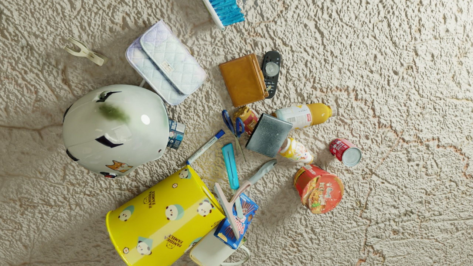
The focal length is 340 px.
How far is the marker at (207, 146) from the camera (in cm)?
100.0
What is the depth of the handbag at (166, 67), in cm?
86.7
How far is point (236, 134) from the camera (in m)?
0.964
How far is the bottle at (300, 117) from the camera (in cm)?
100.4
